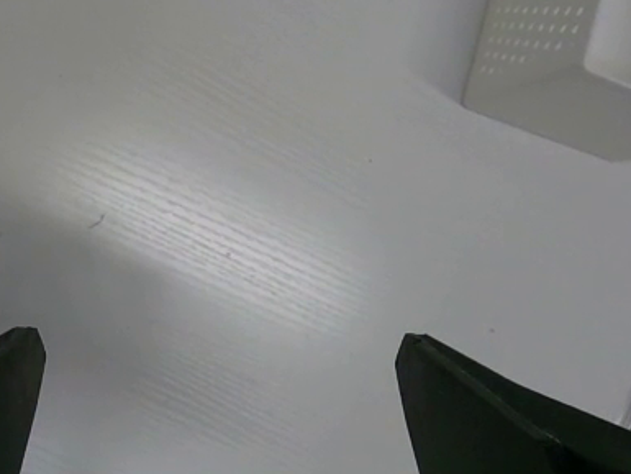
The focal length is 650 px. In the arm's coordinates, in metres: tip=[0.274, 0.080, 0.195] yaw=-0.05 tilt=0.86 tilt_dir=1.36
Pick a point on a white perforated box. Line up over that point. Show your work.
White perforated box: at (610, 43)
Where the gripper would land: (145, 291)
Offset right in the picture ≈ 0.297 m
Offset up in the picture ≈ 0.155 m
Picture right, in the arm's axes = (cos(yaw), sin(yaw)) = (cos(-0.05), sin(-0.05)) = (0.999, -0.050)
Picture up, in the arm's axes = (-sin(yaw), cos(yaw)) = (0.050, 0.999)
Move = offset right · picture right + offset up · picture up = 0.297 · (0.999, -0.050) + 0.155 · (0.050, 0.999) = (0.304, 0.140) m
Goal = tip + move = (0.274, 0.080) + (0.304, 0.140) = (0.578, 0.220) m
Length of the move = √(0.304² + 0.140²) = 0.335 m
Lined up before moving (within 0.02 m)? 0.335 ≥ 0.02, so no
